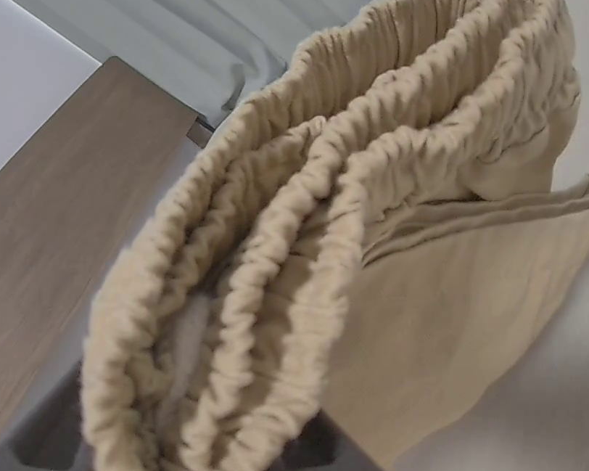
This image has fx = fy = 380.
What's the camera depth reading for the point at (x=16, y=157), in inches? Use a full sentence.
The image puts the point at (x=16, y=157) at a depth of 32.5 inches.

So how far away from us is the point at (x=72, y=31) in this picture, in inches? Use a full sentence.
From where the picture was taken, the point at (x=72, y=31) is about 39.0 inches away.

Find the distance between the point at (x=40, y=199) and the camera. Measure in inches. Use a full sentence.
The distance from the camera to the point at (x=40, y=199) is 33.6 inches.

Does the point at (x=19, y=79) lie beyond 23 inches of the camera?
Yep

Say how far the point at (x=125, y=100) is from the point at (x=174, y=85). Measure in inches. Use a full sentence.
As the crow flies, the point at (x=125, y=100) to the point at (x=174, y=85) is 6.8 inches.

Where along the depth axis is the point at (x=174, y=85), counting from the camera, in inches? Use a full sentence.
Judging by eye, the point at (x=174, y=85) is 44.5 inches from the camera.

